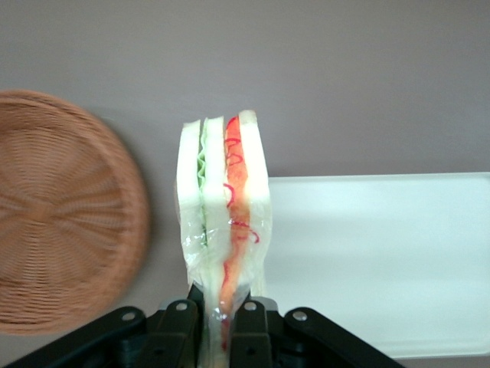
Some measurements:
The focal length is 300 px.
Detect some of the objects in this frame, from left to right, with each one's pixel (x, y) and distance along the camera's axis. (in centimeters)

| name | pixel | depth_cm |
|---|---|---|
| brown wicker basket | [74, 211] | 39.0 |
| white rectangular tray | [401, 263] | 42.1 |

